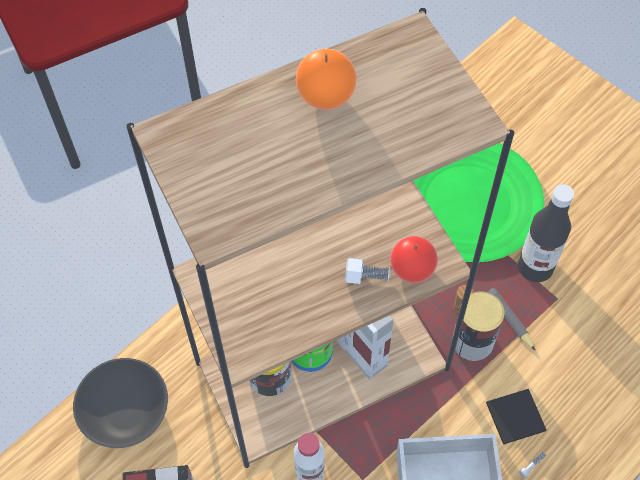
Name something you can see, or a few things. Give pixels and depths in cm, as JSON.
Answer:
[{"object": "bolt", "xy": [362, 271], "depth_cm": 131.1}, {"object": "marker", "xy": [513, 320], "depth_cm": 164.4}]

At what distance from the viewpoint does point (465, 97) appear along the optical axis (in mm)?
1082

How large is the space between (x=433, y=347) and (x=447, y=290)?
11.1cm

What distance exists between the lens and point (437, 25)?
10.243 feet

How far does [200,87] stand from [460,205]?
143.7 centimetres

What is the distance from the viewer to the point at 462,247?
67.51 inches

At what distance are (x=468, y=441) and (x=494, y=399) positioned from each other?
0.352 feet

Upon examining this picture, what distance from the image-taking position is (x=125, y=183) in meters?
2.853

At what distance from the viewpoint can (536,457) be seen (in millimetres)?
1543

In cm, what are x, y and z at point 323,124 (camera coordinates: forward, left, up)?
(106.6, -0.4, 12.0)

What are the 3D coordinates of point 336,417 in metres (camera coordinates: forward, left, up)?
(1.571, -0.025, -0.271)

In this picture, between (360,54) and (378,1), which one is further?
(378,1)

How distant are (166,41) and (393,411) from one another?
72.19 inches

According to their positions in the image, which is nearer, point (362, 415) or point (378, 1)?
point (362, 415)

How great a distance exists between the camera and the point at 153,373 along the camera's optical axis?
62.18 inches

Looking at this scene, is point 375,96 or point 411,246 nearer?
point 375,96

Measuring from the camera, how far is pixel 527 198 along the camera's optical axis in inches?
69.24

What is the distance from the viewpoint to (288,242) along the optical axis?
136.0 centimetres
